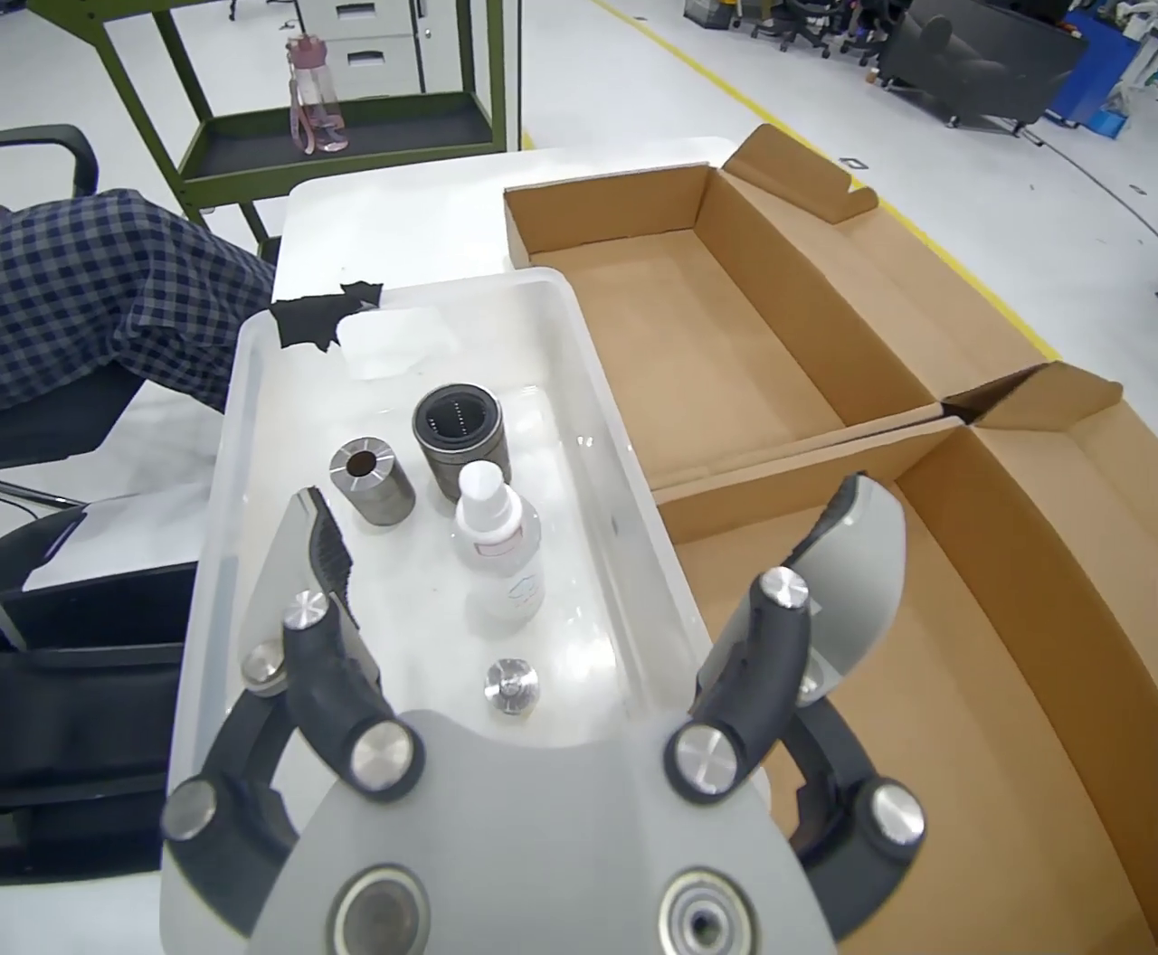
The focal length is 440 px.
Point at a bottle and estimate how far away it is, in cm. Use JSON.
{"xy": [496, 525], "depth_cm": 16.3}
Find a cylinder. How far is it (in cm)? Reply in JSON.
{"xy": [367, 472], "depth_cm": 26.8}
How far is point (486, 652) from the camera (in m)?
0.250
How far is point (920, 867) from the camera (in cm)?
19.2
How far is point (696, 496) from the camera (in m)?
0.230
